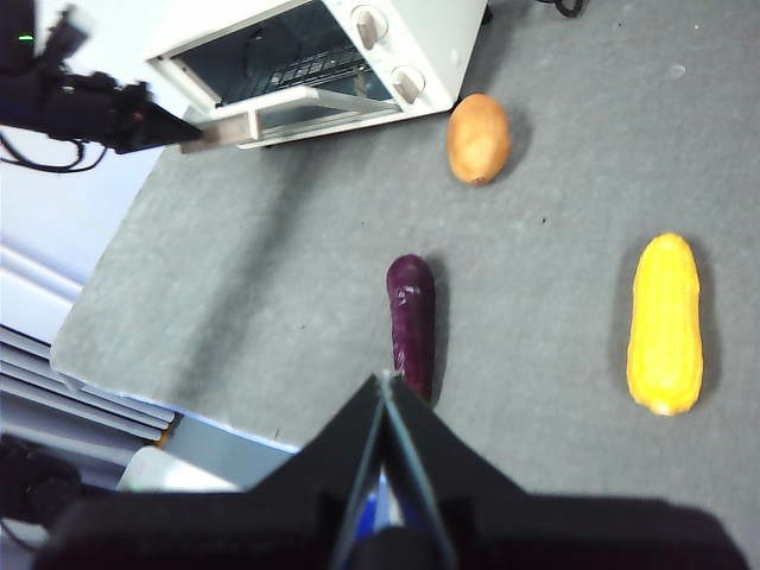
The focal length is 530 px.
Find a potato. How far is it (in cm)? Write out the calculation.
Pixel: (479, 138)
Edges: (479, 93), (479, 184)
Size in pixels = 184 - 93 = 91 px
Actual size ~ 8.9 cm
Distance = focal length * actual size / size in pixels = 530 * 8.9 / 91 = 51.8 cm
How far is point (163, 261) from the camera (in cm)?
79.9
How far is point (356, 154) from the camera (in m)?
0.673
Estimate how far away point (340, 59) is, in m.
0.719
